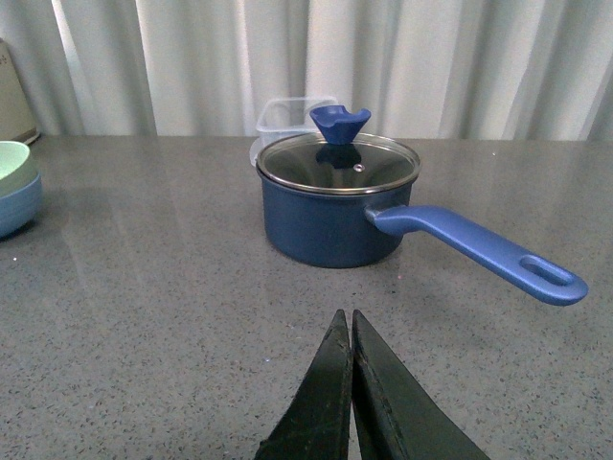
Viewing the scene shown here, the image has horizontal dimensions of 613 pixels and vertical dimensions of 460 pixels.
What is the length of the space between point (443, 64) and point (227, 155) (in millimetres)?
424

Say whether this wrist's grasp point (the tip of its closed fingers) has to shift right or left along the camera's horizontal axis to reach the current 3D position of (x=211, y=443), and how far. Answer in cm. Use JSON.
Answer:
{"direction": "left", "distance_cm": 6.5}

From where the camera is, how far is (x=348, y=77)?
707 millimetres

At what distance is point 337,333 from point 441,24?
0.719 meters

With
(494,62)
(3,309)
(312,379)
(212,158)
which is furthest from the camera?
(494,62)

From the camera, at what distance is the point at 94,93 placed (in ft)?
2.373

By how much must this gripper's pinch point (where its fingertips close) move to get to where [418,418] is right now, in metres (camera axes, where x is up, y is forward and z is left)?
(-0.008, -0.037, -0.011)

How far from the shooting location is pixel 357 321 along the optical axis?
0.312ft

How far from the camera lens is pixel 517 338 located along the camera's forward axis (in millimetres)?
302

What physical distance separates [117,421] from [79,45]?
2.273ft

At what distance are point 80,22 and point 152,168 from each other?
0.982 feet

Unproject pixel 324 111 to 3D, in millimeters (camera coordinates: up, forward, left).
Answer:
(125, 388, -18)

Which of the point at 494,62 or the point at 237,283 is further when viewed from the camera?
the point at 494,62

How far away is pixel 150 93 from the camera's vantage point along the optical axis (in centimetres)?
73.0

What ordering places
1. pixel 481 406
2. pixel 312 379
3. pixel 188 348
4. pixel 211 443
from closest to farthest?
1. pixel 312 379
2. pixel 211 443
3. pixel 481 406
4. pixel 188 348

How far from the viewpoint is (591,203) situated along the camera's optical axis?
0.513m

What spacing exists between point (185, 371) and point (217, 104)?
2.006 ft

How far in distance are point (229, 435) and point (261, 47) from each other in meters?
0.641

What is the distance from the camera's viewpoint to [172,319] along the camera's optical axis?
0.318m

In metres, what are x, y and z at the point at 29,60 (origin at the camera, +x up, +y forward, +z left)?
(0.326, 0.708, 0.521)

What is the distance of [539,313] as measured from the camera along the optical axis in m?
0.326

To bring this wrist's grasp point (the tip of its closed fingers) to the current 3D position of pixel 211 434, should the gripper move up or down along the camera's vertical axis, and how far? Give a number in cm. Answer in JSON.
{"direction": "down", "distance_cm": 10.0}

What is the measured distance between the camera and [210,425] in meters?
0.237

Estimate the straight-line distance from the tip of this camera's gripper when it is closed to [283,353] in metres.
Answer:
0.200

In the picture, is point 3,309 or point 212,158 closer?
point 3,309

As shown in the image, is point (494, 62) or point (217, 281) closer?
point (217, 281)

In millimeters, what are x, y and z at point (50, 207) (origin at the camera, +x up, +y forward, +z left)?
(36, 494, 335)
